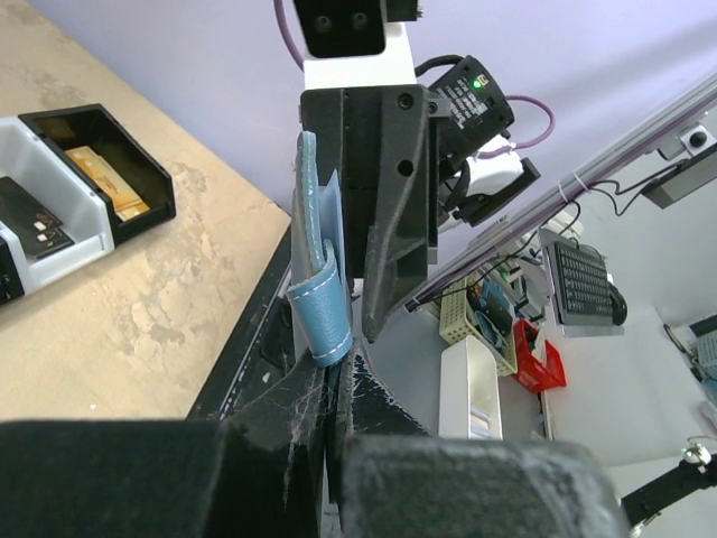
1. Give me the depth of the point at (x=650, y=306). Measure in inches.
114.5 in
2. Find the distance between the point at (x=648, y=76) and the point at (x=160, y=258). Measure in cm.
82.2 cm
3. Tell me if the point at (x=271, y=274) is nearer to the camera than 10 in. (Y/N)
N
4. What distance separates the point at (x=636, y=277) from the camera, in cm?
278.2 cm
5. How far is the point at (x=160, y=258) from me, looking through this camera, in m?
0.642 m
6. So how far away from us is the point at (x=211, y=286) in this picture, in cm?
67.9 cm
